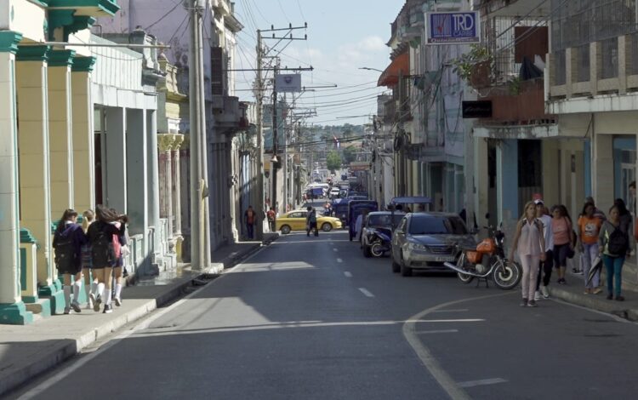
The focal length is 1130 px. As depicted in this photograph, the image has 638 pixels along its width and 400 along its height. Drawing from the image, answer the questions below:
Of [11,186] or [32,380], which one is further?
[11,186]

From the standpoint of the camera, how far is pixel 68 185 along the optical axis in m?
19.8

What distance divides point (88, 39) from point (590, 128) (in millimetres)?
11462

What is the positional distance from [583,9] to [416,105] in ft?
114

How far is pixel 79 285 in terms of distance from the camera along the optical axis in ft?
61.7

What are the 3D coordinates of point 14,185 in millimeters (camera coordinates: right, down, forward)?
(-4437, -205, 16438)

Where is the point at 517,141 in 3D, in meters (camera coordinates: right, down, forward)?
(6.35, -1.86, 36.03)

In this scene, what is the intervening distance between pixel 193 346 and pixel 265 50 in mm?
54665

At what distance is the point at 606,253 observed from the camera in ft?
63.4

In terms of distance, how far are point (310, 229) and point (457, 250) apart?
38.8 metres

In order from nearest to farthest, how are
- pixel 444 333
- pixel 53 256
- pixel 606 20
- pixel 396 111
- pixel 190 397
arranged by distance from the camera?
pixel 190 397 < pixel 444 333 < pixel 53 256 < pixel 606 20 < pixel 396 111

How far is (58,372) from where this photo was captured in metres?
12.8

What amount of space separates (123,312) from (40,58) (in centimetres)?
434

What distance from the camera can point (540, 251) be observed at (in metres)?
19.2

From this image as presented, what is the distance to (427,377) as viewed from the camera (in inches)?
449

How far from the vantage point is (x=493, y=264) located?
78.1 feet

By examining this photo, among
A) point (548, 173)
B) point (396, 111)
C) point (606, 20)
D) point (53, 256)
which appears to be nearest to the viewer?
point (53, 256)

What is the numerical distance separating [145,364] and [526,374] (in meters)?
4.28

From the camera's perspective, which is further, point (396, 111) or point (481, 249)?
point (396, 111)

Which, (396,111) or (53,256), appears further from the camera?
(396,111)

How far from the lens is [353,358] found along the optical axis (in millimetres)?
12734

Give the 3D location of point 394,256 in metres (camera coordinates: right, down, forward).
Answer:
(1.99, 1.49, 29.73)

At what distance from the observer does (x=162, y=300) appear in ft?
73.0
